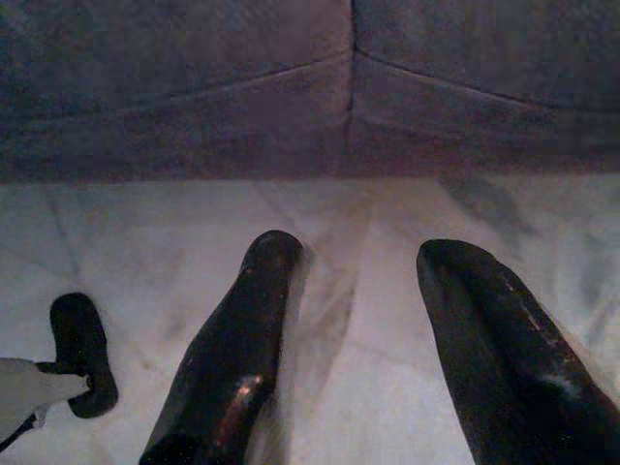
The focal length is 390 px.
Report the depth value at the spot at pixel (200,278).
Roughly 0.624 meters
Of the spot at pixel (202,56) and the spot at pixel (128,276), which has the smaller depth?
The spot at pixel (202,56)
If you measured from the camera, how much farther would the spot at pixel (381,374) be than the spot at pixel (431,78)?
Roughly 0.397 meters
Is the spot at pixel (92,366) at a shallower depth than the spot at pixel (511,301)?
No
